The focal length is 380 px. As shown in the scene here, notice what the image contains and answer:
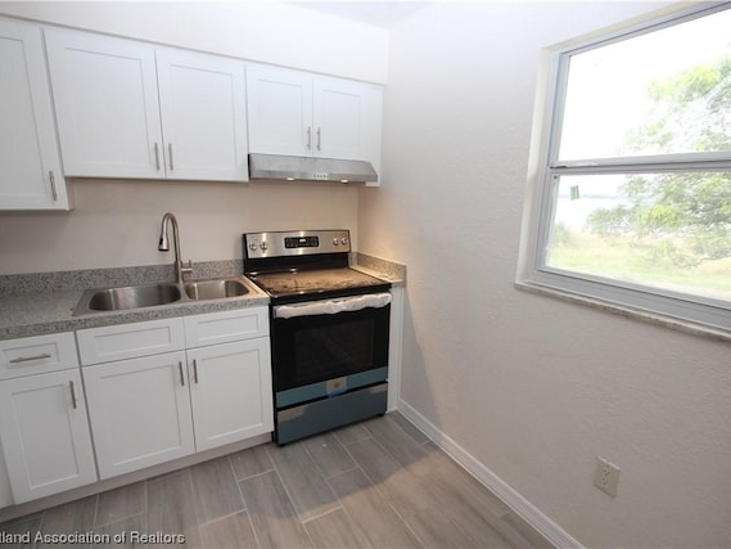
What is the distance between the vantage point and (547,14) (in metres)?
1.45

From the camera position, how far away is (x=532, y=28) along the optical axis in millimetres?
1503

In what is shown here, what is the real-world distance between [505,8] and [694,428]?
5.60 feet

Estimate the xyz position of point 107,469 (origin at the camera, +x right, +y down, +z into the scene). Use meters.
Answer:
(-1.18, 0.90, 1.79)

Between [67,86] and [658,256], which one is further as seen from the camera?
[67,86]

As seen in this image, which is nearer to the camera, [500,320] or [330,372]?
[500,320]

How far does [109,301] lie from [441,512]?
2.02 metres

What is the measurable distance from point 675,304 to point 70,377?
7.54 feet

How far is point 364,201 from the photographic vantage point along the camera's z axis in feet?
8.99

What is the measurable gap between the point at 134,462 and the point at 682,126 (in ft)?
8.42

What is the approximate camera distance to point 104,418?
5.71 ft

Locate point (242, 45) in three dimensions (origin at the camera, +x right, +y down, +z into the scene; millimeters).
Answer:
(-626, -1165, 1967)

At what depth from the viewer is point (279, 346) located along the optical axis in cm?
203

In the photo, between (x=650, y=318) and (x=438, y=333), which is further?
(x=438, y=333)

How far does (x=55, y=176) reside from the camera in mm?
1750

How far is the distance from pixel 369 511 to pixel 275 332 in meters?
0.96

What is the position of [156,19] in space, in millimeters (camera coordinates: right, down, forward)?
(-957, -1165, 1778)

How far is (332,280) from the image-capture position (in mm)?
2292

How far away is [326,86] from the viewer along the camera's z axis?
2.22m

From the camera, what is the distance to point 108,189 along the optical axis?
2.09m

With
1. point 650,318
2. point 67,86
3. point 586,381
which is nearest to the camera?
point 650,318

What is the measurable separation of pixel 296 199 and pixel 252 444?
1.52m

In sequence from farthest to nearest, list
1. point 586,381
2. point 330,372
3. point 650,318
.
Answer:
point 330,372, point 586,381, point 650,318
